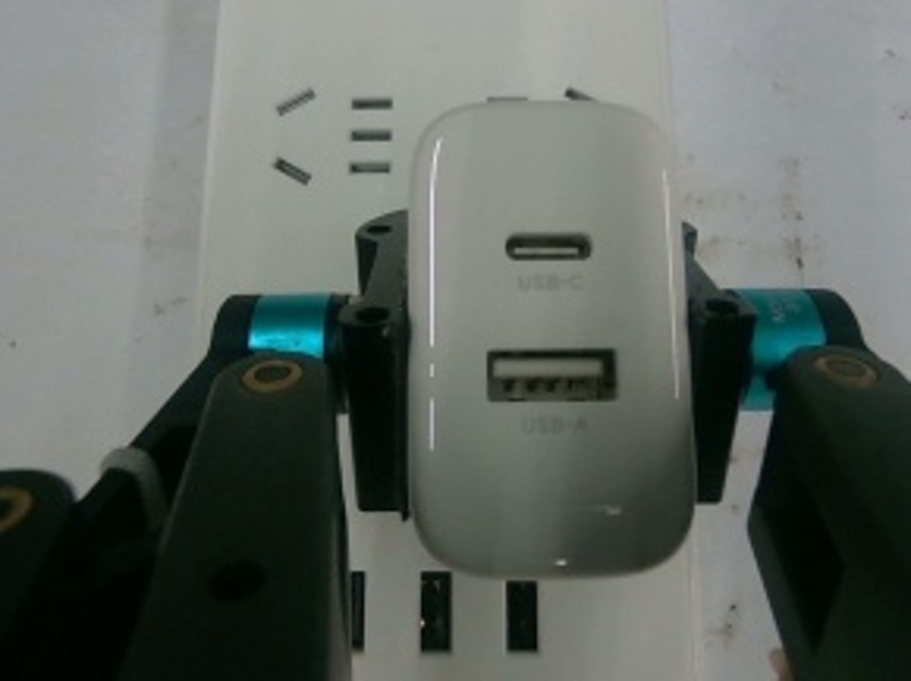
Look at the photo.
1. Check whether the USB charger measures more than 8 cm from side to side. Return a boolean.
False
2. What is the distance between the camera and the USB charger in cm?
8.2 cm.
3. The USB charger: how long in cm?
5.9 cm.
